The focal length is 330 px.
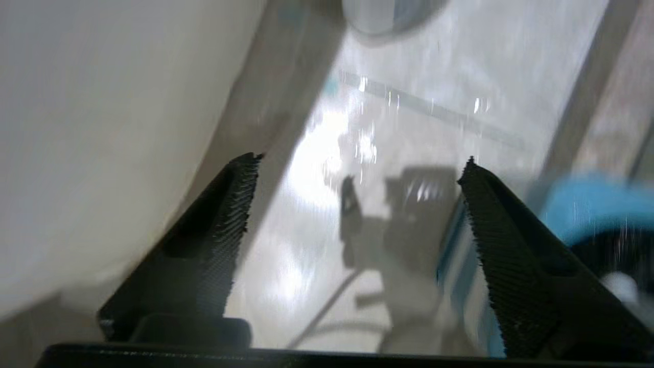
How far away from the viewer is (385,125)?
333 mm

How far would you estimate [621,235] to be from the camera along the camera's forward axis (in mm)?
150

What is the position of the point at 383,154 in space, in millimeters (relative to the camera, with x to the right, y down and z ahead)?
(56, -30, 332)

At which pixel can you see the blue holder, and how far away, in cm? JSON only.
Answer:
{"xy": [597, 215], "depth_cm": 15.1}

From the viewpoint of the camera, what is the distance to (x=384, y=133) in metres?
0.332

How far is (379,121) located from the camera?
33.3cm

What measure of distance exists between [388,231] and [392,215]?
17mm

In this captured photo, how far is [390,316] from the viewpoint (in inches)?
12.82

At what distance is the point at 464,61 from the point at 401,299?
246 millimetres

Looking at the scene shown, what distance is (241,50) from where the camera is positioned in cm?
34.5

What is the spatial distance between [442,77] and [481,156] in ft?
0.290

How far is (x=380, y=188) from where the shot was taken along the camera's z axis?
33.1 cm

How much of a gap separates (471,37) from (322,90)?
160mm

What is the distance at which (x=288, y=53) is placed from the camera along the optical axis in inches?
13.46

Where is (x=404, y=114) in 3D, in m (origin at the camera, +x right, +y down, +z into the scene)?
(0.078, -0.070, 0.332)
